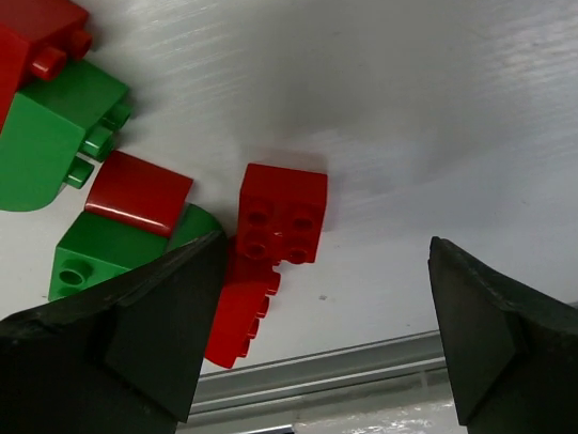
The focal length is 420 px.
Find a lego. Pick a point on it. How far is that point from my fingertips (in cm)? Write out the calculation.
Where the fingertips would meet: at (324, 244), depth ≈ 14.9 cm
Lego: at (134, 192), depth ≈ 15.3 cm
Forward = object depth − fingertip depth = 15.3 − 14.9 = 0.4 cm
Right of the fingertips ≈ -7.0 cm
Down from the fingertips ≈ -1.8 cm
Straight-line distance = √(forward² + right² + down²) = √(0.4² + (-7.0)² + (-1.8)²) = 7.2 cm
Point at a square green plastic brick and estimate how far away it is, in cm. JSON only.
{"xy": [98, 249], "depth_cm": 14.2}
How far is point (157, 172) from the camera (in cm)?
16.0
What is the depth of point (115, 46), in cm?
13.4
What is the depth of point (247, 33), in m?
0.132
